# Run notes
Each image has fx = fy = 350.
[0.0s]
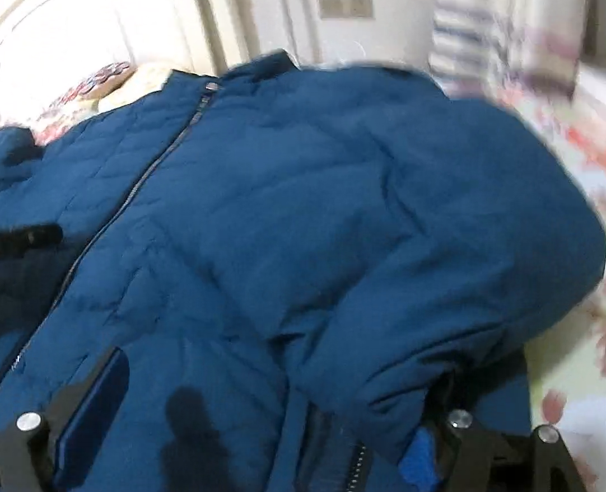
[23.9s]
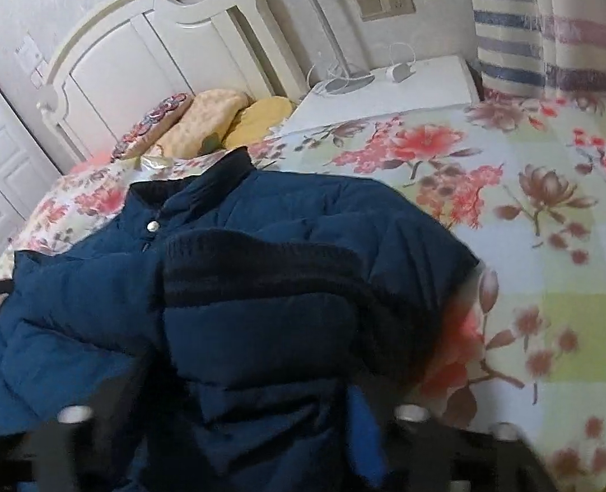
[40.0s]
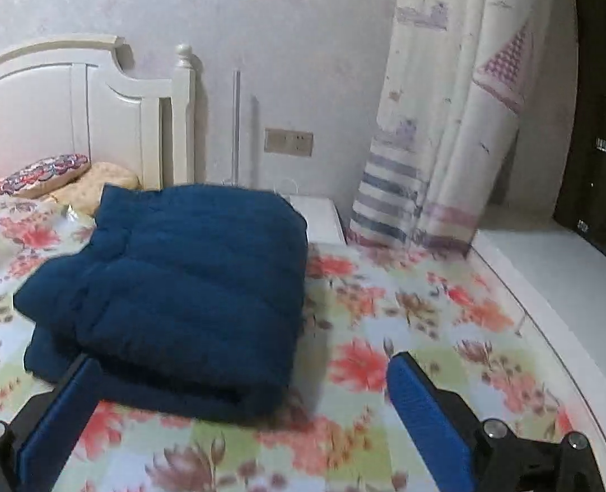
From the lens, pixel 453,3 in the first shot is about 64.8 cm away.
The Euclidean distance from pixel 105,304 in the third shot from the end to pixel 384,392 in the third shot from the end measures 15.9 cm.
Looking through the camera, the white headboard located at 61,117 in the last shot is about 112.0 cm away.
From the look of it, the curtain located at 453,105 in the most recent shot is 55.8 cm from the camera.
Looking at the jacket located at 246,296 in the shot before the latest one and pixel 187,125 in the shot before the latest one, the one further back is pixel 187,125 in the shot before the latest one.
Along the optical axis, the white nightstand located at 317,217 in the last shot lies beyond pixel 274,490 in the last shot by 92.9 cm.
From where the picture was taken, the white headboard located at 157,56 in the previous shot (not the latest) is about 114.8 cm away.
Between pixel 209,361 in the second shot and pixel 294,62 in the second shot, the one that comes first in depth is pixel 209,361 in the second shot.
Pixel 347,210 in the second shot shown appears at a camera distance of 25.4 cm.
